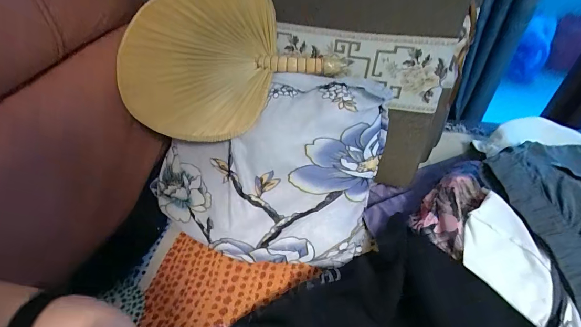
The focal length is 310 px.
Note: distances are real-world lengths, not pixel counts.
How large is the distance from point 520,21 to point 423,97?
0.338 metres

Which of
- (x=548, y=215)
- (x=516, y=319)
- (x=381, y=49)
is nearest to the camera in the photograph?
(x=516, y=319)

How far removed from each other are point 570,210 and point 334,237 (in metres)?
0.324

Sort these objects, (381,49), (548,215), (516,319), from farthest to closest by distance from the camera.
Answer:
(381,49)
(548,215)
(516,319)

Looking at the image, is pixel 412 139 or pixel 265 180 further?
pixel 412 139

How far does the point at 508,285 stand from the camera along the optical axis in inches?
15.87

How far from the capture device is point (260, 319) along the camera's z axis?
42.9 centimetres

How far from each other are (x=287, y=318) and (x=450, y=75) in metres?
0.472

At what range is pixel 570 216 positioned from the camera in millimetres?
428

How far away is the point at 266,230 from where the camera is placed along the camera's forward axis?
47.9 centimetres

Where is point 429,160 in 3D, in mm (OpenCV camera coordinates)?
(288, -5, 651)

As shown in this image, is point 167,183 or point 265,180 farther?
point 167,183

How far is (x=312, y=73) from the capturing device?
0.510 meters

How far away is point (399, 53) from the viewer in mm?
510

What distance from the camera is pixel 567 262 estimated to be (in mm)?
398

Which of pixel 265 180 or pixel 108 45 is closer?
pixel 265 180

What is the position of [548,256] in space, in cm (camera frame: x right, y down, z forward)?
(33.5, 12.1, 40.9)

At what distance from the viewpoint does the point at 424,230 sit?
0.463 meters

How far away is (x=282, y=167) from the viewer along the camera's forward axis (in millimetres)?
483

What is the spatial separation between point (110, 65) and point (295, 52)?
0.331m

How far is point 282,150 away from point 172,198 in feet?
0.706

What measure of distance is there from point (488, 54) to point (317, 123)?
0.497 meters

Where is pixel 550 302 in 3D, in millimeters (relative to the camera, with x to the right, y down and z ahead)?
(318, 170, 385)
